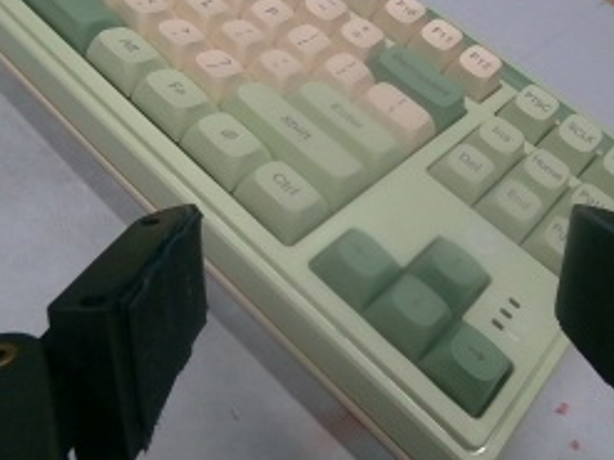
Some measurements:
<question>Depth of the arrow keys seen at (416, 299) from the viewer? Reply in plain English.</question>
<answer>The z-distance from the camera to the arrow keys seen at (416, 299) is 137 mm.</answer>
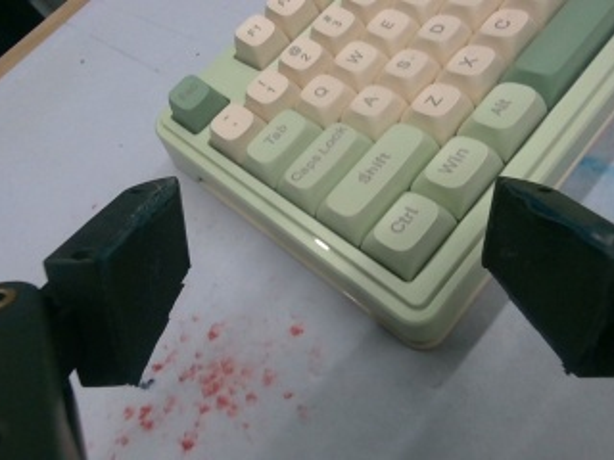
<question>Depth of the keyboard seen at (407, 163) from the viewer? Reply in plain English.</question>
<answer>The z-distance from the camera to the keyboard seen at (407, 163) is 124 mm.</answer>
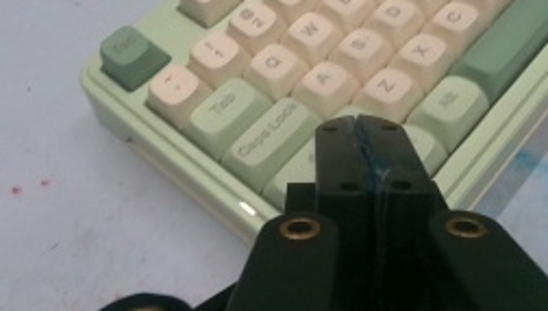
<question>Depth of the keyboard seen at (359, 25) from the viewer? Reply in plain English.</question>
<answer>The z-distance from the camera to the keyboard seen at (359, 25) is 173 mm.</answer>
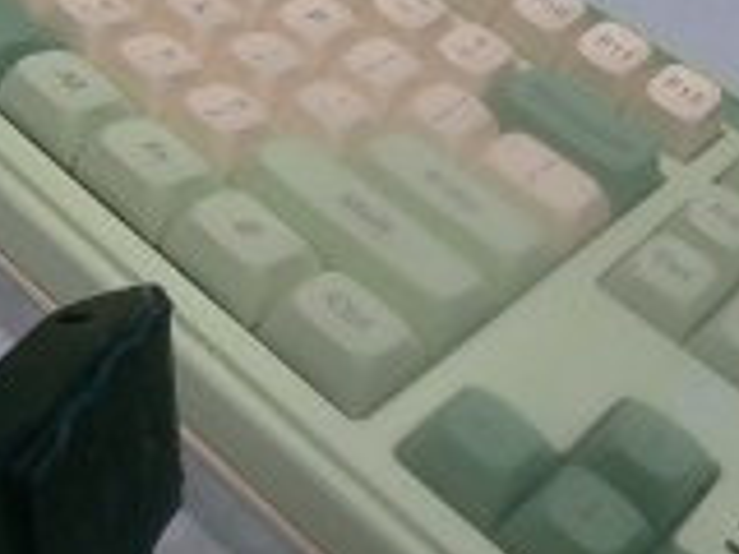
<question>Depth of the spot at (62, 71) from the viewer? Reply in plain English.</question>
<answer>The z-distance from the camera to the spot at (62, 71) is 188 mm.</answer>
